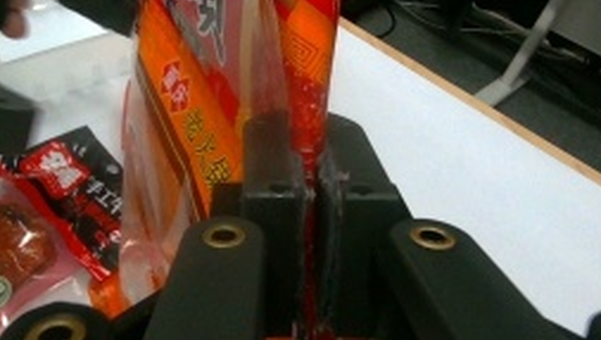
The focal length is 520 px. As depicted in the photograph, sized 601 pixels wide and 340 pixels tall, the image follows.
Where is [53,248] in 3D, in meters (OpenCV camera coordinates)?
(-0.141, 0.045, 0.284)

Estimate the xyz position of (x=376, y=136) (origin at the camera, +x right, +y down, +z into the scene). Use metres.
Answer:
(0.064, -0.029, 0.453)

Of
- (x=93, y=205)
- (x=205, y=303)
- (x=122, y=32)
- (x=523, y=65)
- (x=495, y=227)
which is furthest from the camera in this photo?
(x=523, y=65)

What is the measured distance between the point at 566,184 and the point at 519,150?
1.83 inches

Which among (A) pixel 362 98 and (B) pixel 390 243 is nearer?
(B) pixel 390 243

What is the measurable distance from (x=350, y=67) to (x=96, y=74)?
0.247 m

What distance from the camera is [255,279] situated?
64 millimetres

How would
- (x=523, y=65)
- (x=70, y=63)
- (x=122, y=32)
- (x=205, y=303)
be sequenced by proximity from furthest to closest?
(x=523, y=65) → (x=70, y=63) → (x=122, y=32) → (x=205, y=303)

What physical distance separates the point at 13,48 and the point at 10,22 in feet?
0.719

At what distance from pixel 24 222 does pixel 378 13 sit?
1867 millimetres

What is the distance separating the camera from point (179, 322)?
56 mm

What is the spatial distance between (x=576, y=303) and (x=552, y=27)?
58.42 inches

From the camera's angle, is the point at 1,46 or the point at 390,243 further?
the point at 1,46

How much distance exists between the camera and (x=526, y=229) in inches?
16.39

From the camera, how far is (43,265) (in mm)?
276

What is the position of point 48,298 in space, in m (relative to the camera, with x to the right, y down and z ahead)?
(-0.138, 0.070, 0.275)

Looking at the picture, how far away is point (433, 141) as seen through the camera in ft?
1.531

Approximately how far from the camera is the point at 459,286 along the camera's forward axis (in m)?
0.065

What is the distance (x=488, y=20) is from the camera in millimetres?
2034

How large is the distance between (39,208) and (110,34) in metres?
0.151

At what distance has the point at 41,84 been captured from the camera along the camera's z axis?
36.7 centimetres

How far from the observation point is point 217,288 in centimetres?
6.2

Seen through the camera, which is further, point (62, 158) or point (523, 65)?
point (523, 65)
